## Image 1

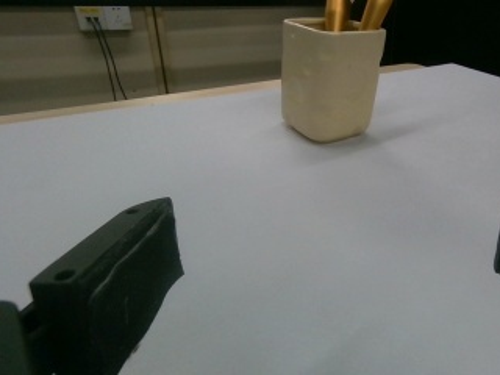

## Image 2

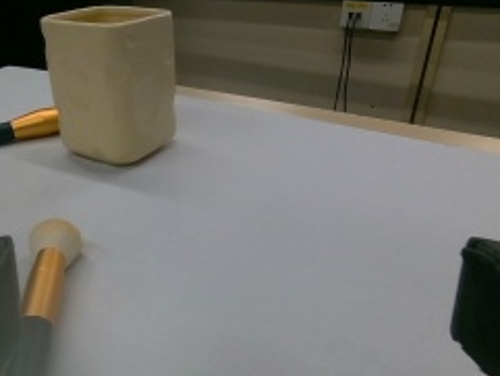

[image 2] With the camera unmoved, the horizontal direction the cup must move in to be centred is right.
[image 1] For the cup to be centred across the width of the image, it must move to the left.
